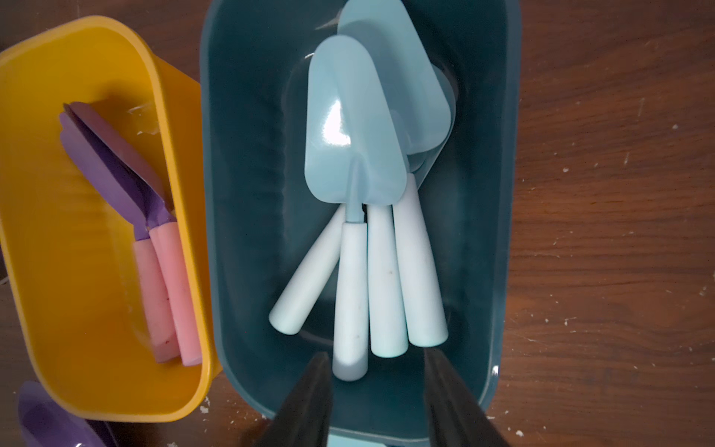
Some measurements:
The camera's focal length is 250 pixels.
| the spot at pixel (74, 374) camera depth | 20.9cm. |
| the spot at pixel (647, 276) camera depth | 16.9cm. |
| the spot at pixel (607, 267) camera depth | 17.2cm. |
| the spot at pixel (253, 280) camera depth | 17.6cm. |
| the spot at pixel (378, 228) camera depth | 16.7cm. |
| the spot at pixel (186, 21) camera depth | 21.8cm. |
